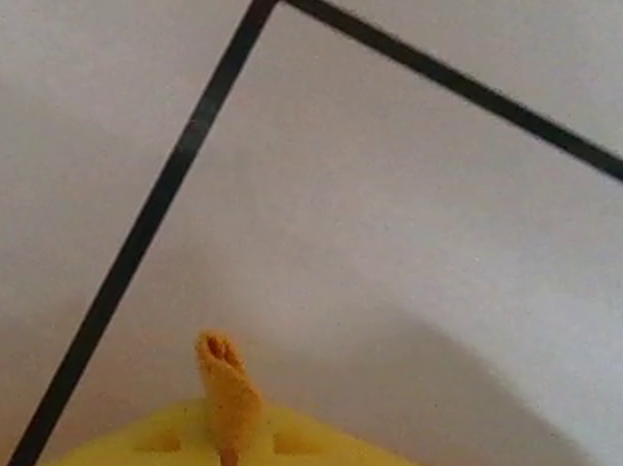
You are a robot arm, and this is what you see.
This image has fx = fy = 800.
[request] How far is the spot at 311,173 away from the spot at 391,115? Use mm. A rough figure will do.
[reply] 17
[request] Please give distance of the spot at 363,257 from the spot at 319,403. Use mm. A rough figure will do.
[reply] 25
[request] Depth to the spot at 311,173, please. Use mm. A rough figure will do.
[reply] 133
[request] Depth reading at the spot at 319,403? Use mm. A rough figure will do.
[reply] 134
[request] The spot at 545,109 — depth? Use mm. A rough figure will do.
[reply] 140
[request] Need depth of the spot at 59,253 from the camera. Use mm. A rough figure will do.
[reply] 125
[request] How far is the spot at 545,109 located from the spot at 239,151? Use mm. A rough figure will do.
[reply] 53
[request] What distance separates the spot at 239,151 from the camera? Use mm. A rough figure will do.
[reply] 130
